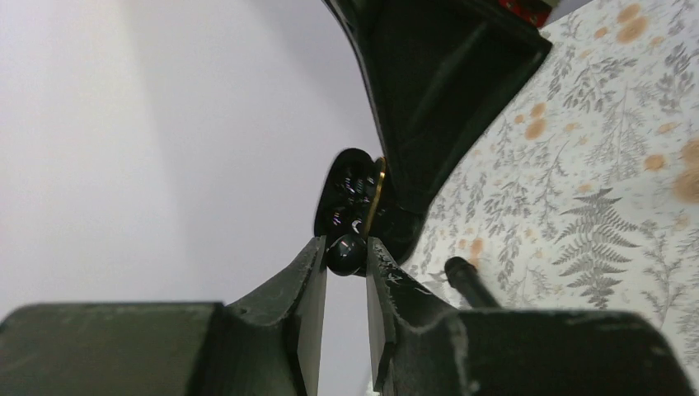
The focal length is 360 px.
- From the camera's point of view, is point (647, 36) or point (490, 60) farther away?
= point (647, 36)
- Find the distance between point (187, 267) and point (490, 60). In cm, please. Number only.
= 60.0
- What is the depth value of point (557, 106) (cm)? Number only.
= 58.2
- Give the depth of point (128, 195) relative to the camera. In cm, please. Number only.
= 57.3
